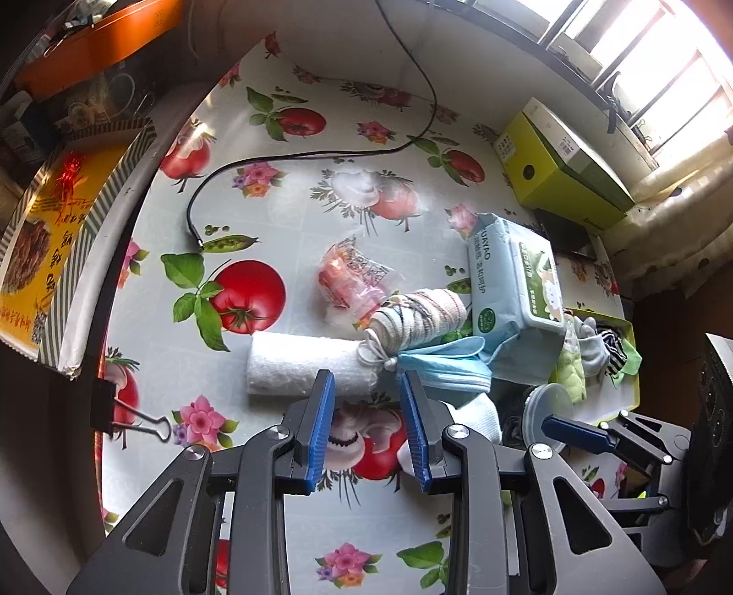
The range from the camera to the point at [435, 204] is 32 centimetres.
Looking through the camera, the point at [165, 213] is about 22 centimetres away.
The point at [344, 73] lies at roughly 35 centimetres from the camera.
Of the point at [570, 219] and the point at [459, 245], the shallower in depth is the point at [459, 245].
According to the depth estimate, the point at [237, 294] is 23 centimetres from the camera.
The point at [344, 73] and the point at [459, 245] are 35 centimetres apart.
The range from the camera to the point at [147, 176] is 25 centimetres.
